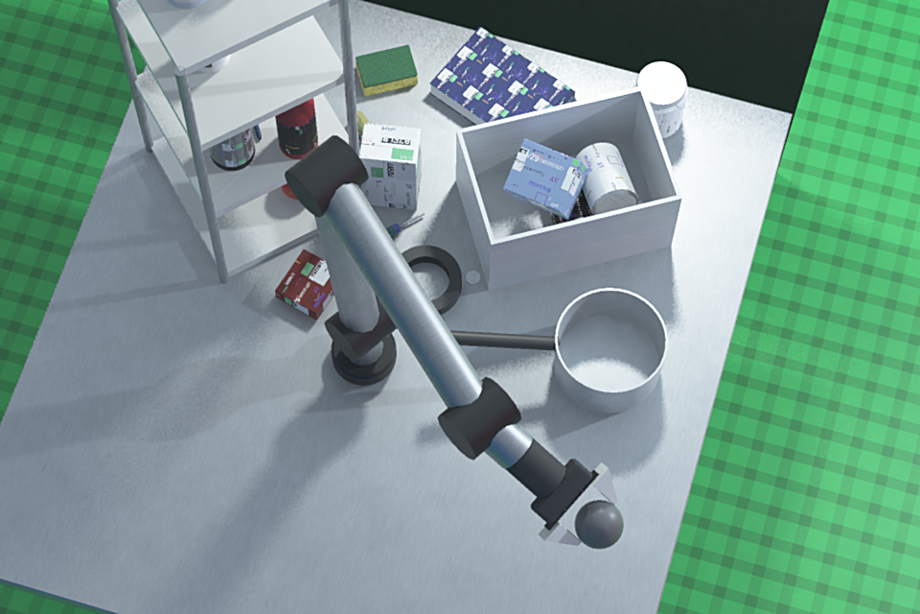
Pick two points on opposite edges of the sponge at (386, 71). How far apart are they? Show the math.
True size ≈ 6.5 cm
Endpoints: (382, 51), (391, 89)
Size in the image = sqrt((391 - 382)^2 + (89 - 51)^2) = 39 px
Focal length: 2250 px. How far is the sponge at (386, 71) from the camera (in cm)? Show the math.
Distance from the camera = focal length * true size / size in the image = 2250 * 6.5 / 39 = 375.0 cm
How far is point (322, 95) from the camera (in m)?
3.39
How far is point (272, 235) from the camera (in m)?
3.54
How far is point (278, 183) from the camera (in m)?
3.34
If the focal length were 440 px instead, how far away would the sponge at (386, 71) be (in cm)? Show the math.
Distance from the camera = focal length * true size / size in the image = 440 * 6.5 / 39 = 73.3 cm
